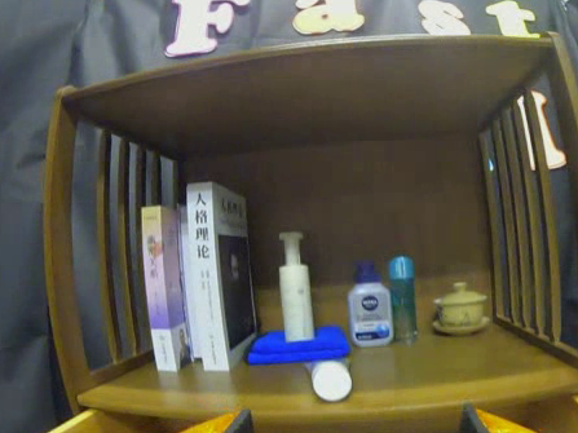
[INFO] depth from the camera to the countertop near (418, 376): 40.5 centimetres
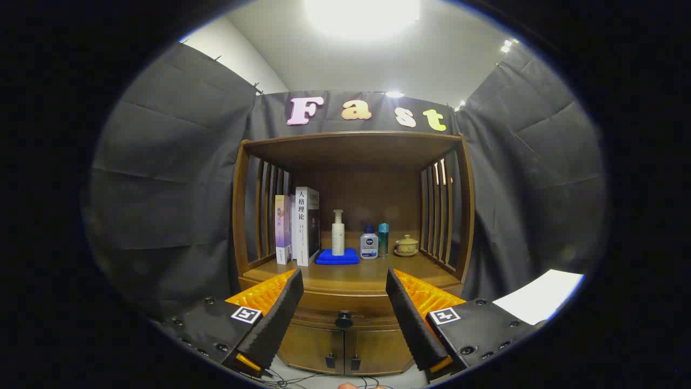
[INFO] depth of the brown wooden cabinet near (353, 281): 38.1 centimetres
